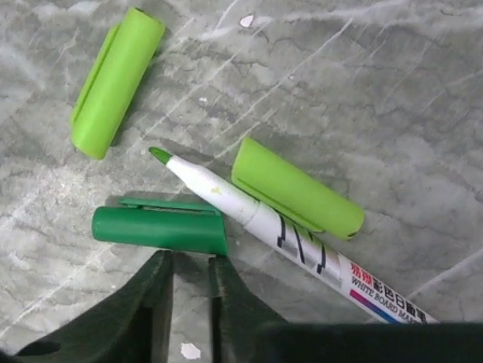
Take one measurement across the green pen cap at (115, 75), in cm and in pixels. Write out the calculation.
Actual size ≈ 4.1 cm
Opposite edges: (80, 150), (145, 14)
Size in pixels = √((145 - 80)² + (150 - 14)²) = 151 px
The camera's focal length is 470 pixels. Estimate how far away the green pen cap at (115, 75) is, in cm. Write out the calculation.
Depth = focal length × actual size / size in pixels = 470 × 4.1 / 151 = 12.8 cm
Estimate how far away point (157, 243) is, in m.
0.14
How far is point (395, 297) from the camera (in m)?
0.14
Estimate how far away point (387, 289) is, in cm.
14.4
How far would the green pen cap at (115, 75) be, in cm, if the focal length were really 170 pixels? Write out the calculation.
Depth = focal length × actual size / size in pixels = 170 × 4.1 / 151 = 4.6 cm
